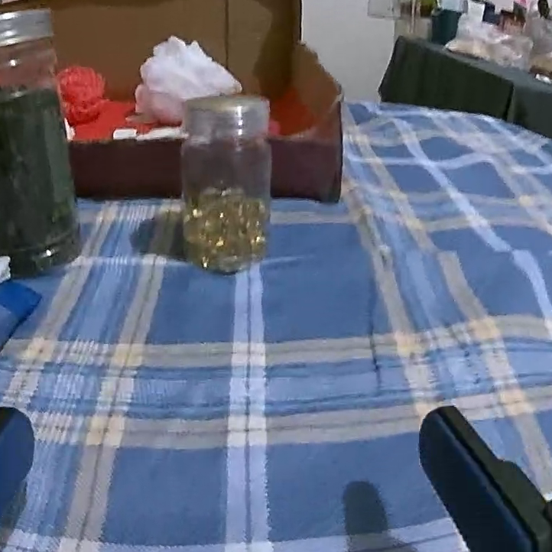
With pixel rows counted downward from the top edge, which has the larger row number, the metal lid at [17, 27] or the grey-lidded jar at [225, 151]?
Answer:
the grey-lidded jar
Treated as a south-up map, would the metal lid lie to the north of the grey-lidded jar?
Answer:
no
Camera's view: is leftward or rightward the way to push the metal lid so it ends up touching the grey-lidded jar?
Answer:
rightward
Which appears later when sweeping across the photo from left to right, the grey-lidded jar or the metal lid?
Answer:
the grey-lidded jar
